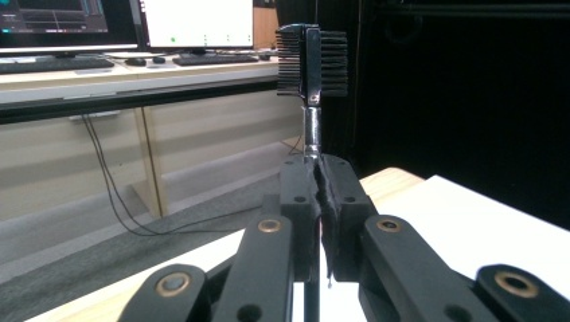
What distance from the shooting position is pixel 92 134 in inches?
44.61

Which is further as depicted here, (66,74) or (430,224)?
(66,74)

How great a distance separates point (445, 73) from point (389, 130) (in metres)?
0.373

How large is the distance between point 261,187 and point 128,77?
0.998 metres

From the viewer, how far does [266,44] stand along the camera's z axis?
2.157m

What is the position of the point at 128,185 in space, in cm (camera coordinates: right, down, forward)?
(-76.8, 12.1, 141.8)

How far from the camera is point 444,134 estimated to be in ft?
3.948

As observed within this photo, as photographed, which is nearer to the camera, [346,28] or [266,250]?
[266,250]

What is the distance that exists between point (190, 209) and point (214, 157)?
0.316m

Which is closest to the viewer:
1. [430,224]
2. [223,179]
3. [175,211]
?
[430,224]

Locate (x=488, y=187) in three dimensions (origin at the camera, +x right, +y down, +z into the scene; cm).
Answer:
(77.2, 10.0, 110.1)

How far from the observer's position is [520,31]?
928 millimetres

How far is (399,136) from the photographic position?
1.388 metres

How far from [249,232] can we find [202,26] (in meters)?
1.740

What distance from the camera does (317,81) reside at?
11.0cm

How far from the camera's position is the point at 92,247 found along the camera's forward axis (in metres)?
1.310

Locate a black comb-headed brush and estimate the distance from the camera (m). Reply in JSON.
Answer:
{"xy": [312, 61], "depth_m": 0.109}

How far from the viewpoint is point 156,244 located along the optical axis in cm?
135.2
